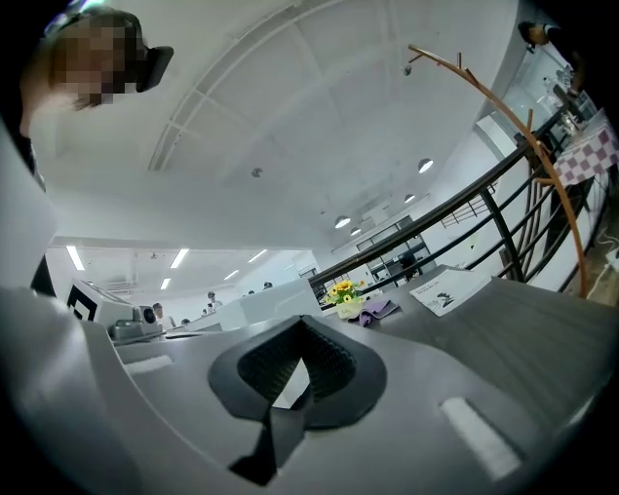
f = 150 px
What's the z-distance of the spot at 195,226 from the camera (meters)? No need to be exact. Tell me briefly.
The spot at 195,226 sits 1.93 m from the camera.
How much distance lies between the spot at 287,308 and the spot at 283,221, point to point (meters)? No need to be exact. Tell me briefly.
The Euclidean distance from the spot at 287,308 to the spot at 283,221 measures 3.92 m.
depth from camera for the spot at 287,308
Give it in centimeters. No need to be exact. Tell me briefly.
Relative to the camera, the spot at 287,308 sits at a depth of 35 cm.
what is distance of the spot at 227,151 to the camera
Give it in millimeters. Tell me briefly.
The estimated depth of the spot at 227,151 from the camera is 2121 mm.
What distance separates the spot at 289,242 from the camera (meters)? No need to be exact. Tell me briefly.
The spot at 289,242 sits 4.06 m from the camera.
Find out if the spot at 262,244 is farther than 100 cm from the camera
Yes
